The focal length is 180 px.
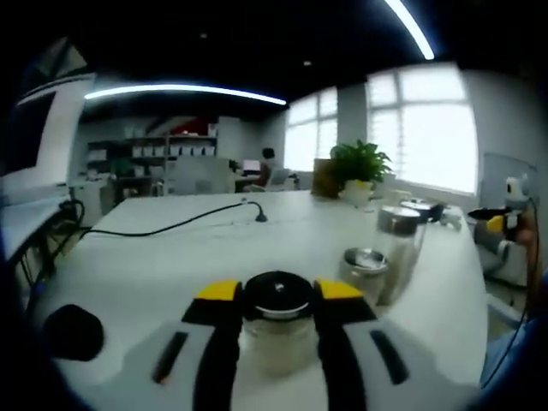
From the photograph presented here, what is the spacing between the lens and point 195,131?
14.941 ft

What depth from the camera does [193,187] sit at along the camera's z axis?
51.41 inches

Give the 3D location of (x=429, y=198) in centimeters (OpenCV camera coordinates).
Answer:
(190.0, -5.4, 165.9)

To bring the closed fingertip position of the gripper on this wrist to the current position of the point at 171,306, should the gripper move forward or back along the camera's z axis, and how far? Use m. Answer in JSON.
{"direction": "forward", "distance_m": 0.034}

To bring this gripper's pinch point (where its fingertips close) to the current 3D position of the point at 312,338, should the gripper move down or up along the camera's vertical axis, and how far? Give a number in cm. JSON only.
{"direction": "down", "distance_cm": 8.5}

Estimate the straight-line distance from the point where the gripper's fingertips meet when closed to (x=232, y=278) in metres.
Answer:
0.146

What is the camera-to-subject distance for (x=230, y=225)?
0.477m

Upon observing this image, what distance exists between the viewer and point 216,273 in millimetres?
247

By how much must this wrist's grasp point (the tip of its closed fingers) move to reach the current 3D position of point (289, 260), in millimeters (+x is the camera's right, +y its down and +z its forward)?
(22, 53, 183)

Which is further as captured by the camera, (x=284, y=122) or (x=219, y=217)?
(x=284, y=122)

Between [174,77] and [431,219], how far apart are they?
4311 millimetres

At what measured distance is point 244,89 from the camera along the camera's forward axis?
3.373 m

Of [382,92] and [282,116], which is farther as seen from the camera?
[282,116]

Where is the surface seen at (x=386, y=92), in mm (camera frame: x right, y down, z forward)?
(1679, -1709, 2016)

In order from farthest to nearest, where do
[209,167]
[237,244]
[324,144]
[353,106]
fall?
1. [324,144]
2. [353,106]
3. [209,167]
4. [237,244]

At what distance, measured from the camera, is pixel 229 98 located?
14.218ft

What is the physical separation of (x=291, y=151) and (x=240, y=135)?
1979 millimetres

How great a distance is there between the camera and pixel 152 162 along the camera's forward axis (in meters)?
3.958

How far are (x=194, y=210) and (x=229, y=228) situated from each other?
25.0cm

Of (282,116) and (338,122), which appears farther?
(282,116)

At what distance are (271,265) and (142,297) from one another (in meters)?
0.212

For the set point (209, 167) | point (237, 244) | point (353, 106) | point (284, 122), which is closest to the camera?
point (237, 244)

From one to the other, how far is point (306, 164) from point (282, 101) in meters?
1.654

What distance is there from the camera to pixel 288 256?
0.323 m

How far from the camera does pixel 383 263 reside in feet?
0.408

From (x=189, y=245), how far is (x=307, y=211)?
0.476 m

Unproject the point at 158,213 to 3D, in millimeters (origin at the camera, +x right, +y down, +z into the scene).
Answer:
(-423, 39, 526)
